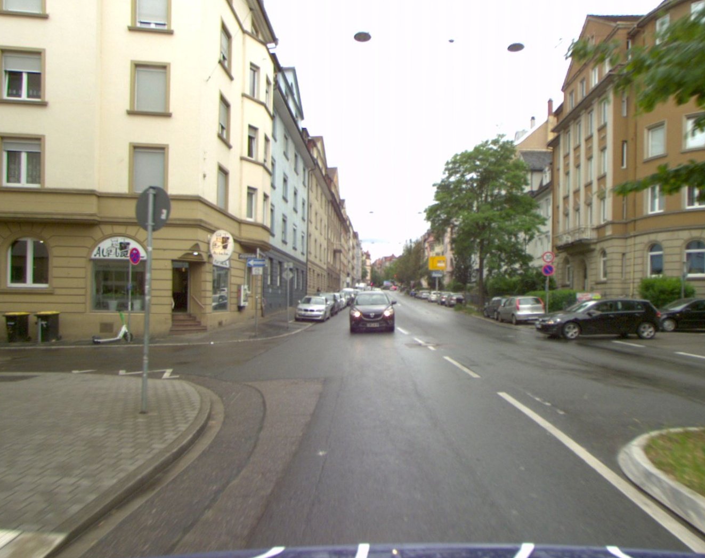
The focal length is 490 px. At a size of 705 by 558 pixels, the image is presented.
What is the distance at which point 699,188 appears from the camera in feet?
13.1

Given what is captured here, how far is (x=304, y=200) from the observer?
1712 inches

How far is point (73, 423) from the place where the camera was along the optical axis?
6240 mm

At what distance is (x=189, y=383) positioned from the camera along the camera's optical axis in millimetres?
10041

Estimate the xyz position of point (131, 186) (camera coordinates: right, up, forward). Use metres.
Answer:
(-8.25, 3.40, 18.63)

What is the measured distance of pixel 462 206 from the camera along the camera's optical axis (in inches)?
1317

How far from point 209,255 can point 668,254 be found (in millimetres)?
23859

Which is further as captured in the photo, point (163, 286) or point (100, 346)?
point (163, 286)

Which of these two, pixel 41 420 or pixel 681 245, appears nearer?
pixel 41 420

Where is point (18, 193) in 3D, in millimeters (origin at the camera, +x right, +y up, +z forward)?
(-11914, 3000, 17827)

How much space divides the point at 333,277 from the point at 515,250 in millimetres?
40087

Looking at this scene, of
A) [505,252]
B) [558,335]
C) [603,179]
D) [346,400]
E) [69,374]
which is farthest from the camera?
[505,252]

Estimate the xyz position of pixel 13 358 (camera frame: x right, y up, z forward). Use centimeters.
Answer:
(-993, -234, 1440)

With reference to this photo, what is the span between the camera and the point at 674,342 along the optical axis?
16526mm

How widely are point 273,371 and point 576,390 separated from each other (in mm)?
6345

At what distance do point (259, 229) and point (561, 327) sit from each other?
50.6ft

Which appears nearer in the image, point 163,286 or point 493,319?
point 163,286

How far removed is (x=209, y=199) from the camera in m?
19.9

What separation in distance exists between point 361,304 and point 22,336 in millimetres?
12868

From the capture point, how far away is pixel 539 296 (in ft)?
98.7

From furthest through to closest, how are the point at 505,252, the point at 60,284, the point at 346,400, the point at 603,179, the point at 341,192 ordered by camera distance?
1. the point at 341,192
2. the point at 505,252
3. the point at 603,179
4. the point at 60,284
5. the point at 346,400

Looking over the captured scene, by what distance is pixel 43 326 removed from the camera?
57.3 feet

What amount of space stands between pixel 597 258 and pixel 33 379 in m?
31.4
